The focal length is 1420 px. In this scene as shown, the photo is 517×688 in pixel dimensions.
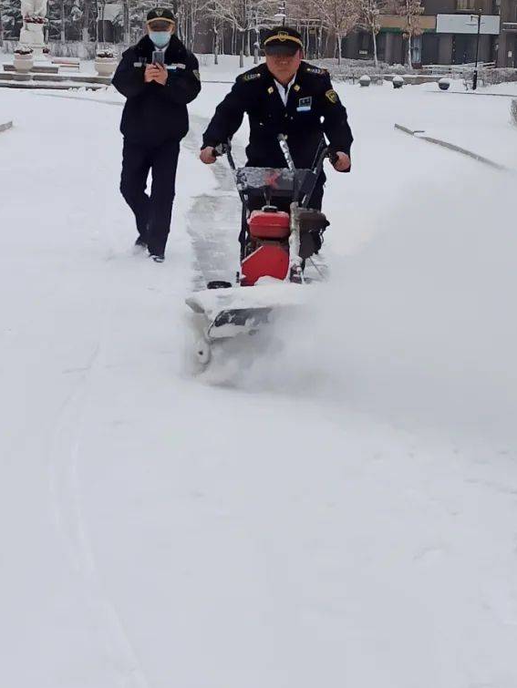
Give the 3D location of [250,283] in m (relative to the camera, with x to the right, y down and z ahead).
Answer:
(-0.04, -0.28, 6.50)

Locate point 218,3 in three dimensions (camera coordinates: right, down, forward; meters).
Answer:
(-1.82, -15.45, 63.62)

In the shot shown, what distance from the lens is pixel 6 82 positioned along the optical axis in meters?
45.3

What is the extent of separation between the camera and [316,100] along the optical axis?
23.2 feet

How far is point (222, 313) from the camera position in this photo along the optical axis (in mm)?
6116

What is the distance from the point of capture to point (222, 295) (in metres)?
6.08

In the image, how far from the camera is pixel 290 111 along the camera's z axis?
708cm

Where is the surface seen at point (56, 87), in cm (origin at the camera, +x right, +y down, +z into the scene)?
(-639, -807, 4446)

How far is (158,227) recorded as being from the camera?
959cm

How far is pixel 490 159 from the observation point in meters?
20.0

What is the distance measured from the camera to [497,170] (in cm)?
1891

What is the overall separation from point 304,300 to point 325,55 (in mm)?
69749

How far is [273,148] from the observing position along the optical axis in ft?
23.3
